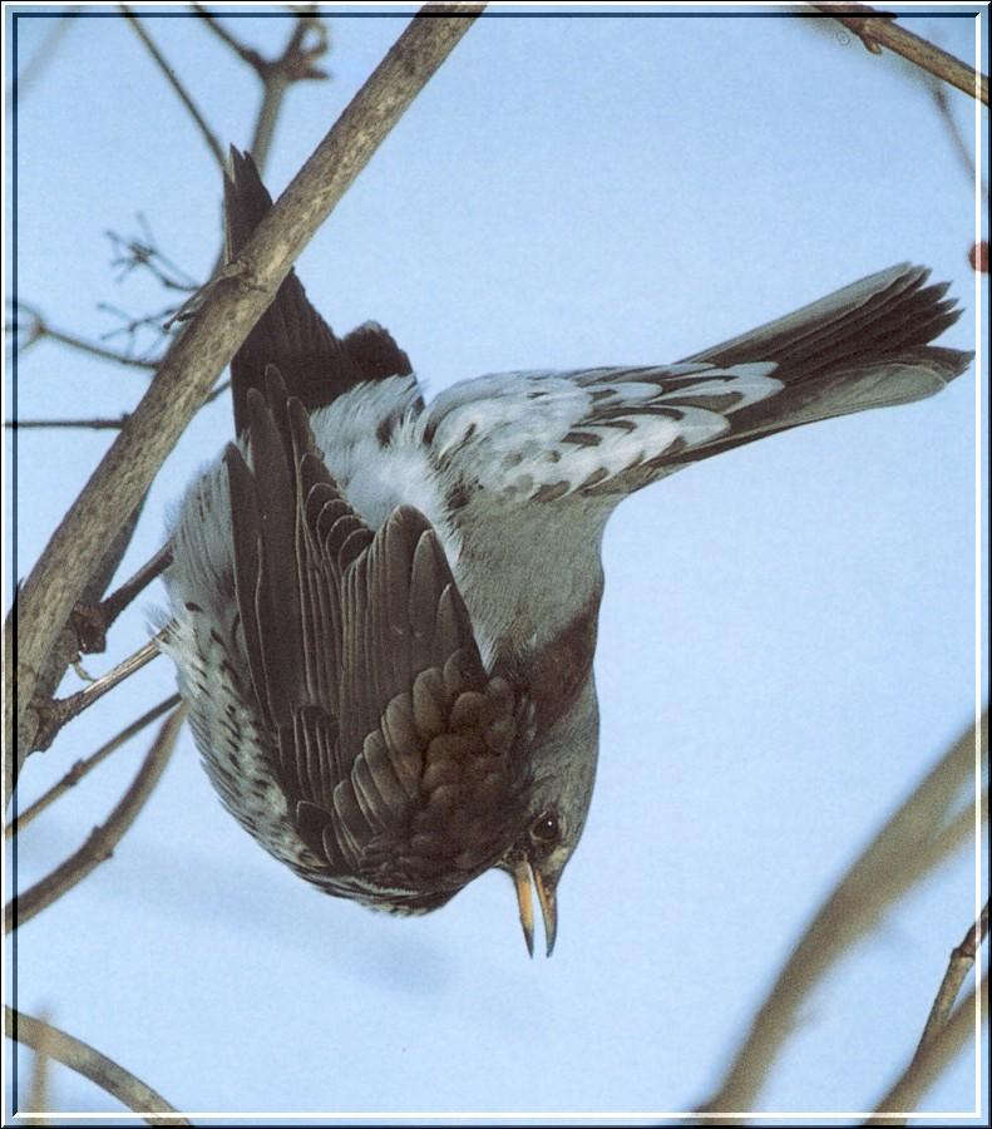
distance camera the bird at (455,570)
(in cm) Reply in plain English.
The bird at (455,570) lies at roughly 45.0 cm from the camera.
